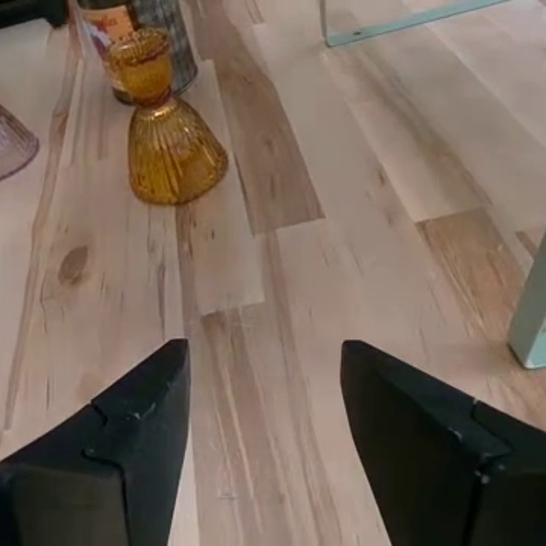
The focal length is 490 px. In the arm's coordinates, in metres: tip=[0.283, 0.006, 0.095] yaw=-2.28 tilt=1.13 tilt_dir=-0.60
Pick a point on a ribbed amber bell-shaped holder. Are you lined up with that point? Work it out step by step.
Ribbed amber bell-shaped holder: pixel (176, 153)
Where the gripper would land if it went straight down: (323, 518)
Gap right in the image ≈ -0.061 m
Gap up in the image ≈ 0.207 m
Image right, in the arm's axes = (cos(yaw), sin(yaw)) = (cos(-2.28), sin(-2.28)) = (-0.651, -0.759)
Image up, in the arm's axes = (-sin(yaw), cos(yaw)) = (0.759, -0.651)
Move = gap right × image right + gap up × image up = -0.061 × (-0.651, -0.759) + 0.207 × (0.759, -0.651) = (0.197, -0.088) m
Goal = tip + move = (0.283, 0.006) + (0.197, -0.088) = (0.480, -0.082) m
Length of the move = √(0.197² + (-0.088)²) = 0.216 m
Lined up (within 0.02 m)? 0.216 ≥ 0.02, so no
